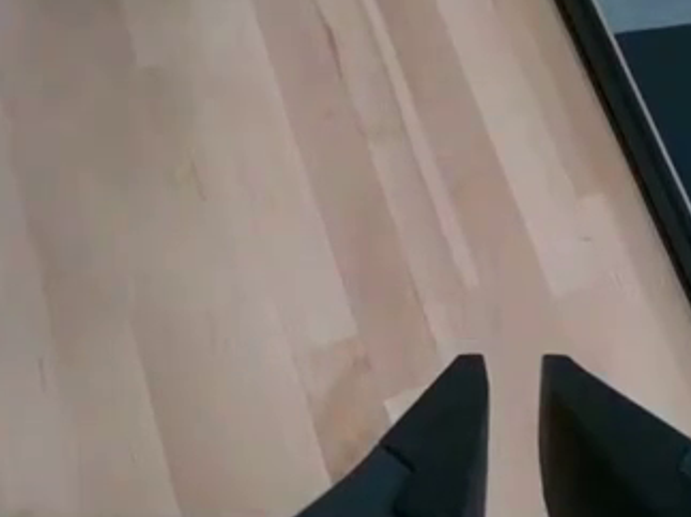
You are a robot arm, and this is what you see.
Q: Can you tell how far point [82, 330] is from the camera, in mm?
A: 474 mm
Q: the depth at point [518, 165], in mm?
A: 520 mm
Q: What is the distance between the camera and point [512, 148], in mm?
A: 524 mm
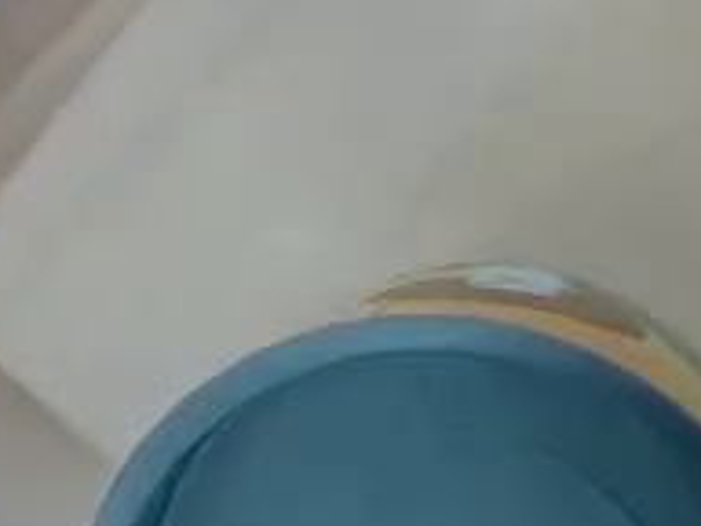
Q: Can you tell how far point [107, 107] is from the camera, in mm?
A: 197 mm
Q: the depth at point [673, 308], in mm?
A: 177 mm
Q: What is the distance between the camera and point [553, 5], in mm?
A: 173 mm
